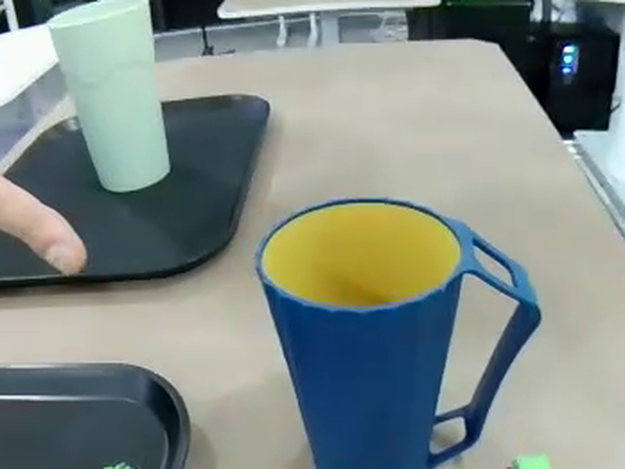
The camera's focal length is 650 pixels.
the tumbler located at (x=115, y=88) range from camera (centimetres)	51
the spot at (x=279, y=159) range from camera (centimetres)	59
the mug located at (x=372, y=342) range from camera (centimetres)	22
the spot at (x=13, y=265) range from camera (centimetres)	47
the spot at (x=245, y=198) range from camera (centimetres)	50
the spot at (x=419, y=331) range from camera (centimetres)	22
